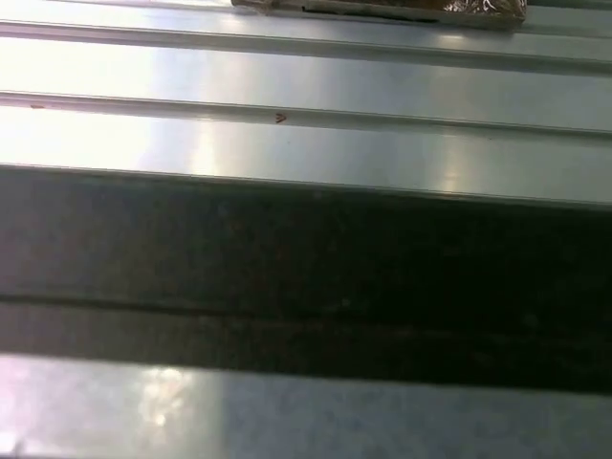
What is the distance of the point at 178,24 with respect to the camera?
0.21 meters

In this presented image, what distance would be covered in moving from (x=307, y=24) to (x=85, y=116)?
130 mm

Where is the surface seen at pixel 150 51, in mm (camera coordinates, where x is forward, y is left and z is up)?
(206, 84, 100)

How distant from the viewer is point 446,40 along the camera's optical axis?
0.678 ft

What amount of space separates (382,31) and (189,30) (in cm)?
10.6

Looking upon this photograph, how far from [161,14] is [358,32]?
0.11 metres

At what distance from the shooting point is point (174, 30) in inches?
8.14

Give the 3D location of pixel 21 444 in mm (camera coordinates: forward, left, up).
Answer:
(165, 124, -93)

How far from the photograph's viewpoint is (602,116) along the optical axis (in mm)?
201

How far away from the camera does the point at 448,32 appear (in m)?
0.21

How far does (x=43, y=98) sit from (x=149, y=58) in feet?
0.20

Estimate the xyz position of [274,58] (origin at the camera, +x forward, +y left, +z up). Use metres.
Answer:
(0.207, 0.016, 0.096)

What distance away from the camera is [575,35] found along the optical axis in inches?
8.17

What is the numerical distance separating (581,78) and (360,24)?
12.5 centimetres

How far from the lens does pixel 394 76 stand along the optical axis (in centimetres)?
20.7

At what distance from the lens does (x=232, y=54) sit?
0.21 metres

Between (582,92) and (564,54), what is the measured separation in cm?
2.3

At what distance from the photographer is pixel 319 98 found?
0.20 m
